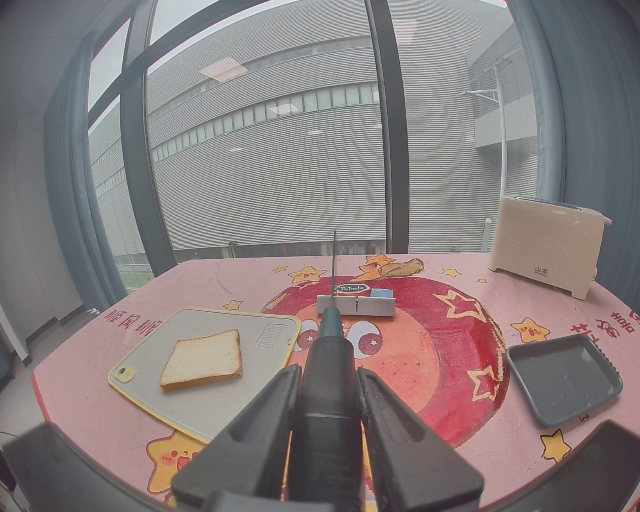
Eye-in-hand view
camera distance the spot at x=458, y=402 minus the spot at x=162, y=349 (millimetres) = -105
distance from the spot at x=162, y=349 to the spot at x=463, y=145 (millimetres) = 1089
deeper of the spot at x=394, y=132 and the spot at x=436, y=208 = spot at x=436, y=208
